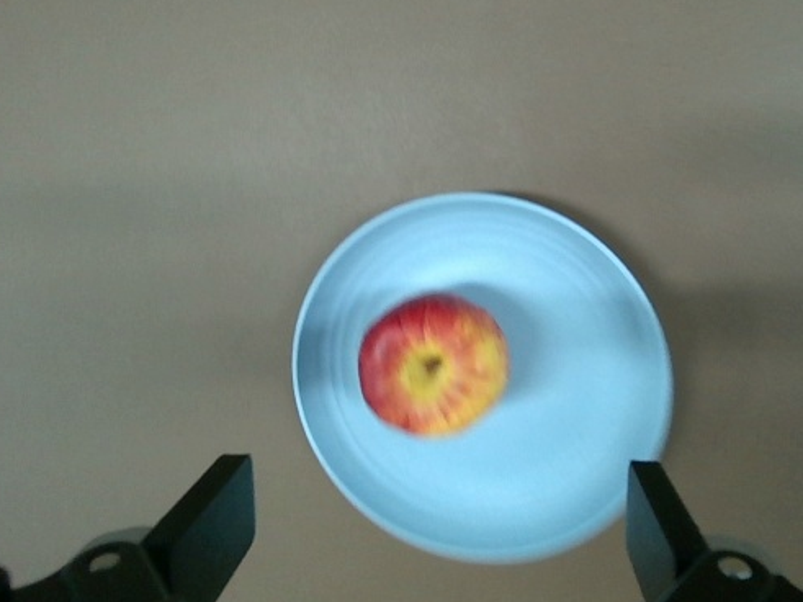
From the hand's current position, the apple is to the left.
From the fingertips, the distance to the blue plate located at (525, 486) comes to 20.1 cm.
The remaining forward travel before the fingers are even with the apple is 12.5 cm.
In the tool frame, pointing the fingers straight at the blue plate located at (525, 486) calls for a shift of 3.5 cm right and 8.1 cm down.
